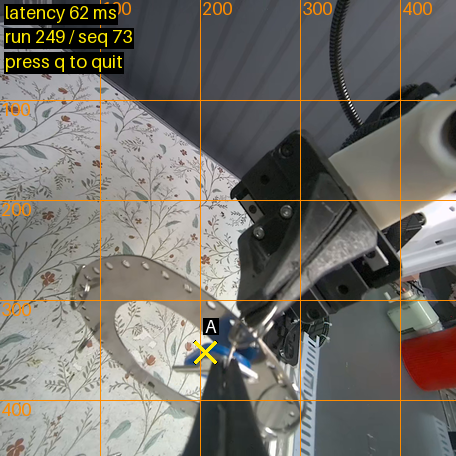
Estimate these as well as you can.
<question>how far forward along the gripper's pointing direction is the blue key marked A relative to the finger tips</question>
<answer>1.2 cm</answer>
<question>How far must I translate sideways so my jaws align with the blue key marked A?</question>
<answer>0.7 cm to the left</answer>
